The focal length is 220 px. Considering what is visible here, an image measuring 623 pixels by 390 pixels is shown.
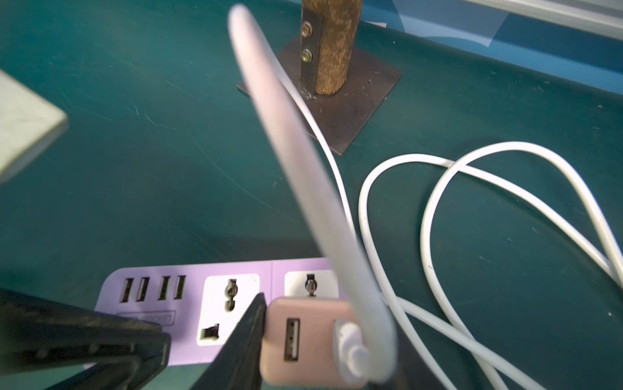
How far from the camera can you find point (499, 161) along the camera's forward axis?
0.225 m

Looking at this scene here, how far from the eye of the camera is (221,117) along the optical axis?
239 millimetres

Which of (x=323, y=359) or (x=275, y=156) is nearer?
(x=323, y=359)

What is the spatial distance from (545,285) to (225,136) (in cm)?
30.9

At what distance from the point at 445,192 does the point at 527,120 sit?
150 millimetres

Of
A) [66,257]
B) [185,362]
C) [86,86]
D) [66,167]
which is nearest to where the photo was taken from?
[185,362]

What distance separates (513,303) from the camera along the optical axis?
17.1 cm

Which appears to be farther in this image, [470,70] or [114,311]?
[470,70]

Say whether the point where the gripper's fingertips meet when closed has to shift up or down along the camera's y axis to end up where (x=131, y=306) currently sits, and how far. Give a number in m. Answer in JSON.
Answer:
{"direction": "down", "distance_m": 0.020}

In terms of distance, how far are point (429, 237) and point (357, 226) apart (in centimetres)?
6.3

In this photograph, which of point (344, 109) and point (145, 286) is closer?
point (145, 286)

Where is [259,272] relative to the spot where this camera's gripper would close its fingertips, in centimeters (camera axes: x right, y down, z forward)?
(-4.0, 0.5, 5.0)

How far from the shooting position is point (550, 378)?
151 millimetres

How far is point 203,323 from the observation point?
0.131m

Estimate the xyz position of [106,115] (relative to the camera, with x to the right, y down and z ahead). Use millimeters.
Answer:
(-220, -66, 234)

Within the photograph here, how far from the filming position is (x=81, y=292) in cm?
16.2

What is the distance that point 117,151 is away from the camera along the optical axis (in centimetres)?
21.6

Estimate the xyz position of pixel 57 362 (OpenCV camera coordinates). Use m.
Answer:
(-0.088, 0.058, 0.076)

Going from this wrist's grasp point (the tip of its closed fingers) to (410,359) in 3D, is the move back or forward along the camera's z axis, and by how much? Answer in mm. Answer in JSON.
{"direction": "back", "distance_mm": 33}

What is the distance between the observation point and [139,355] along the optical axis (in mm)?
96

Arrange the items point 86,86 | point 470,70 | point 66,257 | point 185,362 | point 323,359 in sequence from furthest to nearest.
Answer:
point 470,70 > point 86,86 > point 66,257 > point 185,362 > point 323,359

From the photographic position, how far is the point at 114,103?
241mm

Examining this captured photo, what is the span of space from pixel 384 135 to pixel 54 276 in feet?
1.002

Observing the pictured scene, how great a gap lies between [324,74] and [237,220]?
0.517 ft

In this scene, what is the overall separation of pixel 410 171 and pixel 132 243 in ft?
0.837

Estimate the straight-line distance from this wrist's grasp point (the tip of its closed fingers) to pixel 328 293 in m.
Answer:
0.048

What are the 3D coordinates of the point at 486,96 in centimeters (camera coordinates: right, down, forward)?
(21.5, -9.8, 26.9)
